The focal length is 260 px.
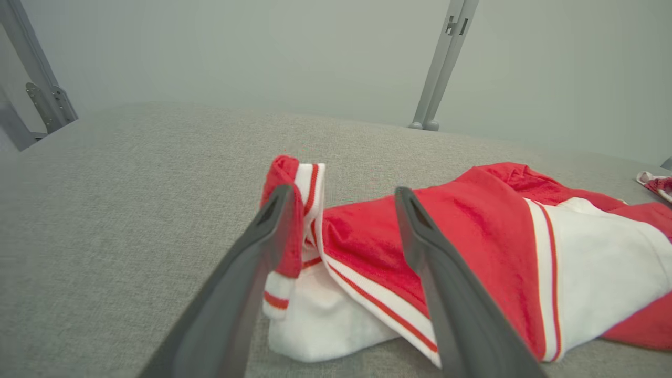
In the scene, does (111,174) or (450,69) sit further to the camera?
(450,69)

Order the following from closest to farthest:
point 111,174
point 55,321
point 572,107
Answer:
point 55,321, point 111,174, point 572,107

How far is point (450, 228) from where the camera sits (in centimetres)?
18.5

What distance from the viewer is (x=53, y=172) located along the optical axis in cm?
22.7

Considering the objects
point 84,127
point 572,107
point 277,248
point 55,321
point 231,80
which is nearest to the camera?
point 277,248

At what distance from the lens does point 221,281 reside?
0.06m

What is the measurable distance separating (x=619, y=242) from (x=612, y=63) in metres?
0.76

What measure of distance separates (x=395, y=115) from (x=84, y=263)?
2.155 feet

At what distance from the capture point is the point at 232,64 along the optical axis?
59.9 centimetres

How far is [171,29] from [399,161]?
58.8 cm

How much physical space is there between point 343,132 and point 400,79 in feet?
1.21

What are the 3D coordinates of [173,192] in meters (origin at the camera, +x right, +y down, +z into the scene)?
(-0.140, 0.012, 0.219)

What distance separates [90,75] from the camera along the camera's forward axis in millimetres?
604

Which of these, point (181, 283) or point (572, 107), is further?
point (572, 107)

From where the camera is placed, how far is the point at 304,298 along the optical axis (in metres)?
0.14

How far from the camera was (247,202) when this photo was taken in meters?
0.22

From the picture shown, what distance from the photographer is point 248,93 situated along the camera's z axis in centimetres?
64.2

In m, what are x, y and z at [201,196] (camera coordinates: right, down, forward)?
(-0.115, 0.015, 0.218)

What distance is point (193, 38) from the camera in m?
0.56

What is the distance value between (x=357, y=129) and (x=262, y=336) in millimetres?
279

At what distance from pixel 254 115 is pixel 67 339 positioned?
292 millimetres

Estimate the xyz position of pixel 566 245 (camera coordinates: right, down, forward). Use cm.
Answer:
(15.7, 4.6, 16.9)

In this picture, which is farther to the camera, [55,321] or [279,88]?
[279,88]
